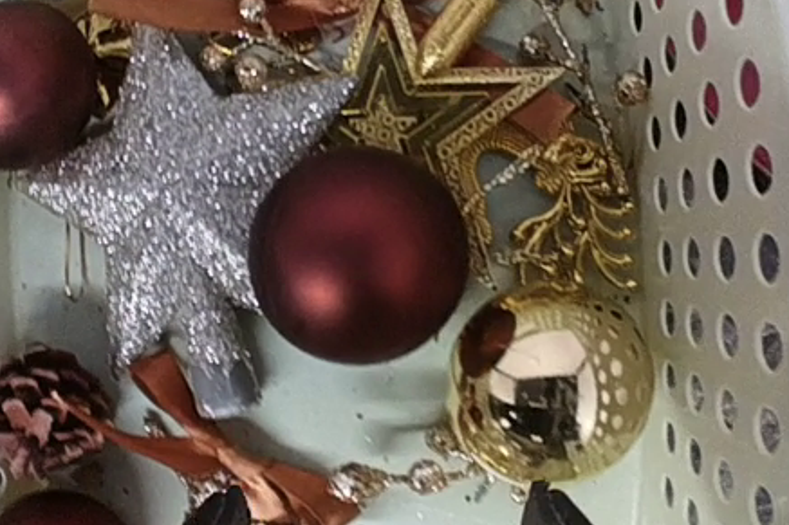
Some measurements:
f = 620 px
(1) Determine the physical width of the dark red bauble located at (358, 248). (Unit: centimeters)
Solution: 4.6 cm.
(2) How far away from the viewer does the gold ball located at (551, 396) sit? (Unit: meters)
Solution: 0.122 m.
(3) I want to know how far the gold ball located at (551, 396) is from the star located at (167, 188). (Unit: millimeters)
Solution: 106 mm.
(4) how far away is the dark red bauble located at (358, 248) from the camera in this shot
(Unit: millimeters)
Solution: 121 mm.
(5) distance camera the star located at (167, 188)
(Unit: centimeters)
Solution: 15.4 cm.
